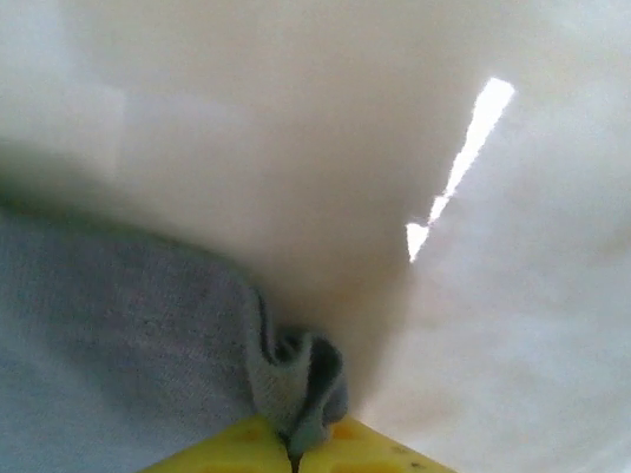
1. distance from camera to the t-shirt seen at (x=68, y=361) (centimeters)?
7.4 centimeters
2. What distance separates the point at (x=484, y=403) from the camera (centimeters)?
9.1 centimeters
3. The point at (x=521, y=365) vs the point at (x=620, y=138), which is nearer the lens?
the point at (x=620, y=138)
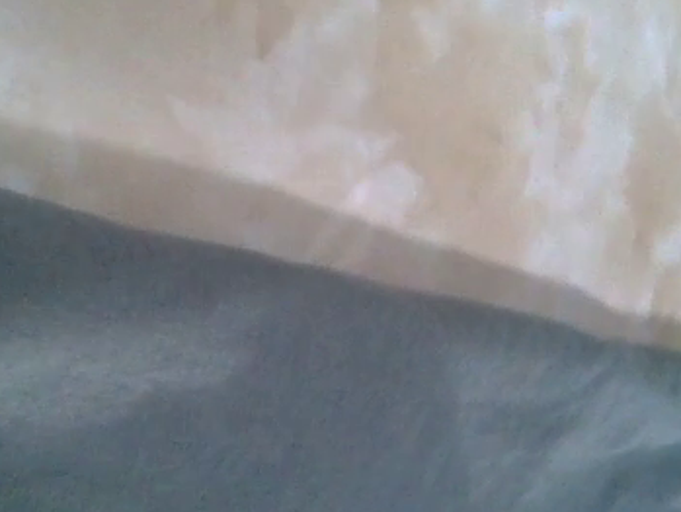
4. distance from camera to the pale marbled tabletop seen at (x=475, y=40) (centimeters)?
20.0 centimeters
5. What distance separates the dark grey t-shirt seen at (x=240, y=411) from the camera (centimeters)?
15.5 centimeters
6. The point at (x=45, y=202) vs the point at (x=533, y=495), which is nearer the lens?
the point at (x=45, y=202)
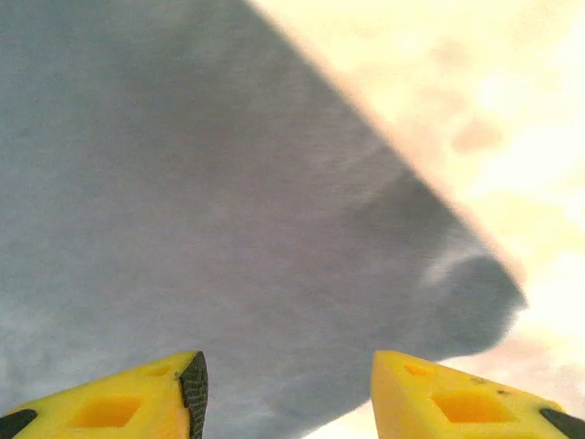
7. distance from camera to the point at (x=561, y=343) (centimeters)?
13.4 centimeters
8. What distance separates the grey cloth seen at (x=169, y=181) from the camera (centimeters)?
13.3 centimeters
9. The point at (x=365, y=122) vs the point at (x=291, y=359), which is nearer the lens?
the point at (x=365, y=122)
